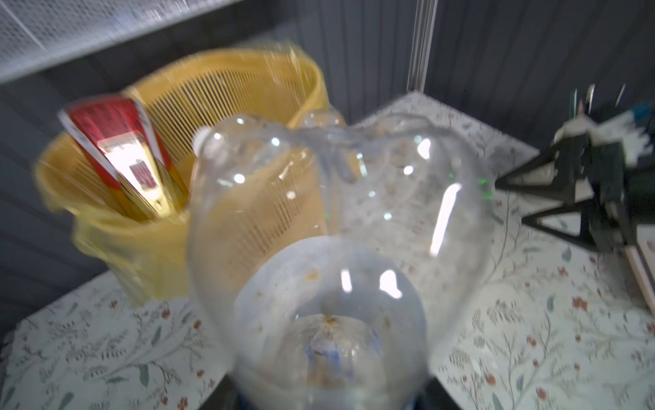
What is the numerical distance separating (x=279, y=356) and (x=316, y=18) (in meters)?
0.576

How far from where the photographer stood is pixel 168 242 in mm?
157

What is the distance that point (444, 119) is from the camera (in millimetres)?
625

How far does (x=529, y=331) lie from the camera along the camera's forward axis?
0.333 metres

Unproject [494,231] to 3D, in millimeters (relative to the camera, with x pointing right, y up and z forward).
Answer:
(311, -45, 427)

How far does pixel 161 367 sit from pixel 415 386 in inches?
18.91

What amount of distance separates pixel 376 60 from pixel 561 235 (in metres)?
0.557

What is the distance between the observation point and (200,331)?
1.325 ft

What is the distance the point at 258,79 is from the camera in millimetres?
314

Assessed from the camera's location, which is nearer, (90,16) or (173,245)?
(173,245)

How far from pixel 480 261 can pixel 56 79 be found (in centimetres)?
70.6

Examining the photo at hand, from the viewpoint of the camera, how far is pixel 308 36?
0.494 meters

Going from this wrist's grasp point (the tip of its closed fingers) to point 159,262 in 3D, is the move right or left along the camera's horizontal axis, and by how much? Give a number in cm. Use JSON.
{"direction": "left", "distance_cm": 12.5}

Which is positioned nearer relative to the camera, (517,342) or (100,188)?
(100,188)

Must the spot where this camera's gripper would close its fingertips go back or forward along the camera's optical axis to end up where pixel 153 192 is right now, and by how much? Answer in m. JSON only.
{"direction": "forward", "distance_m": 0.154}

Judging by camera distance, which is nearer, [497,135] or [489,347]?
[489,347]

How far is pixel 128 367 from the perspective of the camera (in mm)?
388

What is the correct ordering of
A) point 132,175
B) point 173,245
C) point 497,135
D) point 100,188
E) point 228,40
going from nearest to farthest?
1. point 173,245
2. point 132,175
3. point 100,188
4. point 228,40
5. point 497,135

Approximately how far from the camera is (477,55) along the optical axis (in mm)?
574

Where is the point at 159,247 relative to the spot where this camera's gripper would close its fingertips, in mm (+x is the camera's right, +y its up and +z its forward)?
(-115, 24, 65)

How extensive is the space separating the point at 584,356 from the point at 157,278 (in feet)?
1.688

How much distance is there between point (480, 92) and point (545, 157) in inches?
18.10

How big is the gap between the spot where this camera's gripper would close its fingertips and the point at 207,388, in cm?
38.3

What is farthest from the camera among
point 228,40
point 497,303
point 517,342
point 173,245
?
point 228,40

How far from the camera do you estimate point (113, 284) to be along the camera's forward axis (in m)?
0.487

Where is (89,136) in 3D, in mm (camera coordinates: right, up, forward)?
(-224, 61, 216)

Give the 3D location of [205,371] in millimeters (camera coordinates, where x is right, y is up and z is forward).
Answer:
(-195, -248, 367)
